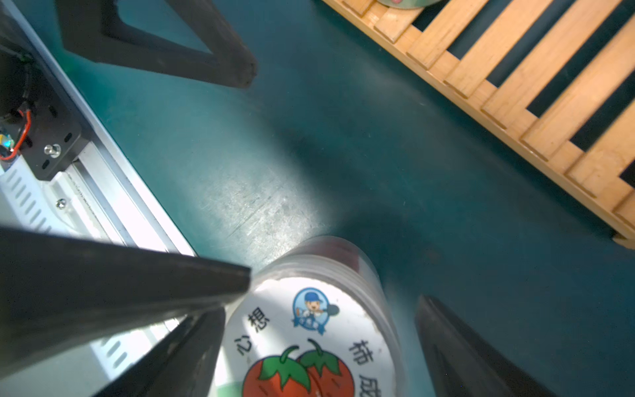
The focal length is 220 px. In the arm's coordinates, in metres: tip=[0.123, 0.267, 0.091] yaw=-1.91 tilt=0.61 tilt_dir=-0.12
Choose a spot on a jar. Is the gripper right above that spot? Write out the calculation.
Jar: pixel (310, 343)
Going straight down, the gripper lands at: (319, 313)
Gap right in the image ~ -0.002 m
Gap up in the image ~ -0.006 m
Image right, in the arm's axes = (cos(yaw), sin(yaw)) = (cos(-1.91), sin(-1.91)) = (-0.333, -0.943)
Image up, in the arm's axes = (-sin(yaw), cos(yaw)) = (0.943, -0.333)
Move = gap right * image right + gap up * image up = -0.002 * (-0.333, -0.943) + (-0.006) * (0.943, -0.333) = (-0.005, 0.004) m
Goal = tip + move = (0.123, 0.267) + (-0.005, 0.004) = (0.118, 0.271) m
Distance to move = sqrt((-0.005)**2 + 0.004**2) = 0.006 m
Lined up (within 0.02 m)? 0.006 < 0.02, so yes
